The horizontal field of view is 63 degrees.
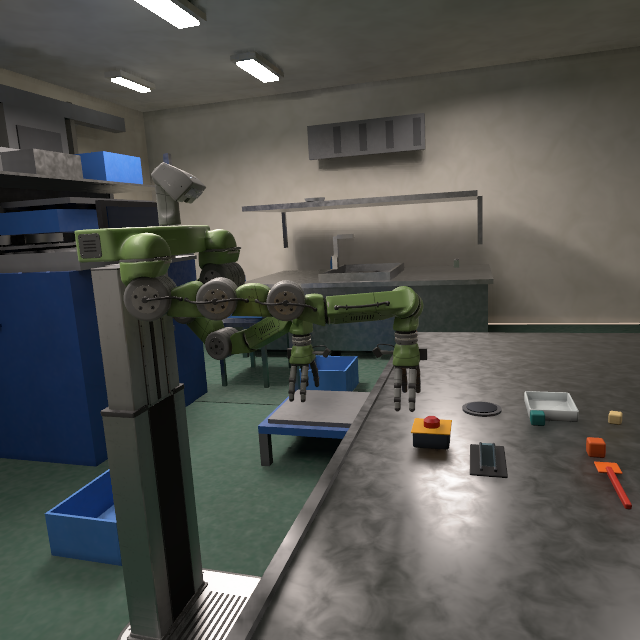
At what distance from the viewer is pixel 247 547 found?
2513mm

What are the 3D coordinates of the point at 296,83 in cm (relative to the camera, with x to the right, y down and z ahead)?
(-31.9, -321.2, 712.0)

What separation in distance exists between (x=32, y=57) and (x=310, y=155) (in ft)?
11.290

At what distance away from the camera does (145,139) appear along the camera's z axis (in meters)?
8.347

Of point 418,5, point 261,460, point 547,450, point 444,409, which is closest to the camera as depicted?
point 547,450

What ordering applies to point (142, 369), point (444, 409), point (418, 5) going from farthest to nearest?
point (418, 5)
point (444, 409)
point (142, 369)

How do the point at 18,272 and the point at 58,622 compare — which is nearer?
the point at 58,622

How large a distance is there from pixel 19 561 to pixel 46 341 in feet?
4.599

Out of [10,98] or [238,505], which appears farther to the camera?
[10,98]

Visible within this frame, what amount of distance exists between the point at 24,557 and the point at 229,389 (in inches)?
101.15

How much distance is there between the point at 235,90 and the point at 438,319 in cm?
438.8

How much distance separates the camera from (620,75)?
6.430m

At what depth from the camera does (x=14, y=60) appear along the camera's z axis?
559.1cm

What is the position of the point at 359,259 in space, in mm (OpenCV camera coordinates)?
(585, -896, 7761)

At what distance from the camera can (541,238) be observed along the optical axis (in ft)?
23.034

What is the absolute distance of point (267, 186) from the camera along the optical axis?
26.060 ft

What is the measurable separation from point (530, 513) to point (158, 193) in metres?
1.231

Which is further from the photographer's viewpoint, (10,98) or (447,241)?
(447,241)

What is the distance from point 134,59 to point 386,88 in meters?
3.302

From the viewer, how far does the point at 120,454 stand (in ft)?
5.017

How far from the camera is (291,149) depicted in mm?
7735

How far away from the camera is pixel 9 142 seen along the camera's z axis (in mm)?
5410

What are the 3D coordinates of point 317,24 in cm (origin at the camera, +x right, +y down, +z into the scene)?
(-2.4, -285.4, 506.4)
